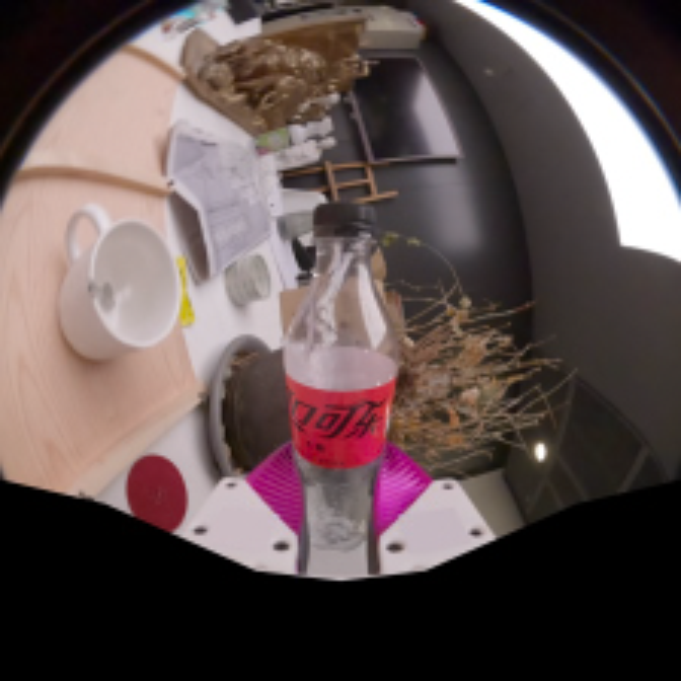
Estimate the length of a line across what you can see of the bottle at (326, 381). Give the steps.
True size ~ 3.9 cm
Endpoints: (287, 381), (393, 381)
Size in pixels = 393 - 287 = 106 px
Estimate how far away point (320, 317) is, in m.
0.091
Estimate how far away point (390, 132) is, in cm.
181.9
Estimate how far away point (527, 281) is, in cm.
223.7
